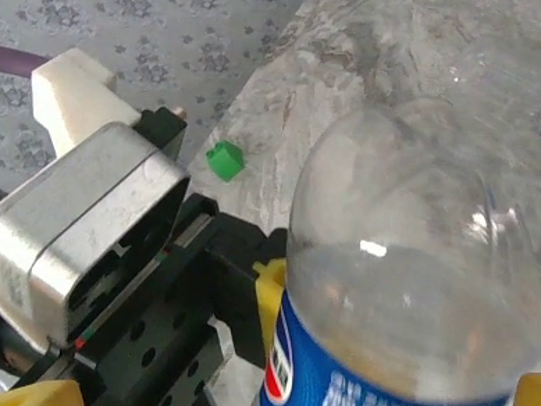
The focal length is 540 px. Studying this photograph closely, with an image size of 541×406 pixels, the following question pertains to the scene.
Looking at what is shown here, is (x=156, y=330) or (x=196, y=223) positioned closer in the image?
(x=156, y=330)

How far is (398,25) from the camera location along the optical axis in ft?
1.791

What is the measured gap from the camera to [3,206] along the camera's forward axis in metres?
0.112

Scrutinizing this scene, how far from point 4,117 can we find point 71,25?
137mm

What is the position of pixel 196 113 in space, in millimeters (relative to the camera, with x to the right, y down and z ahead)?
(-103, -126, 766)

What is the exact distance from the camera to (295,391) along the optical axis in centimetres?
13.0

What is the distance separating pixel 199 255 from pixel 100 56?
0.560 meters

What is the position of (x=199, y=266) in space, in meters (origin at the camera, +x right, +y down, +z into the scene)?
(-0.024, 0.021, 0.186)

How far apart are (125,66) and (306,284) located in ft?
2.077

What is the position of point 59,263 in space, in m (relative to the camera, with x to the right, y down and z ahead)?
(-0.042, 0.012, 0.110)

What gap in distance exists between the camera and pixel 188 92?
746 millimetres

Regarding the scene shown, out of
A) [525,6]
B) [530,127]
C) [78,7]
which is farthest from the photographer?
[78,7]

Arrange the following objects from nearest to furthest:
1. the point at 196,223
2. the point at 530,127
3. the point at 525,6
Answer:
1. the point at 196,223
2. the point at 530,127
3. the point at 525,6

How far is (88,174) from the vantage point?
12.0 centimetres

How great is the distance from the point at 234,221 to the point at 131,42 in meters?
0.554

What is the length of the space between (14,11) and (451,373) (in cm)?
64.7

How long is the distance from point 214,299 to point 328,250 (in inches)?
3.76

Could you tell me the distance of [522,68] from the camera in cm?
42.0

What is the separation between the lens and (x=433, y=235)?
106mm

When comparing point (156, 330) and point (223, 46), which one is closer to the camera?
point (156, 330)

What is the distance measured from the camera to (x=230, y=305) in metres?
0.197

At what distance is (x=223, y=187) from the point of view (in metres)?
0.660

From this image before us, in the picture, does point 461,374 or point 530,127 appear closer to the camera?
point 461,374
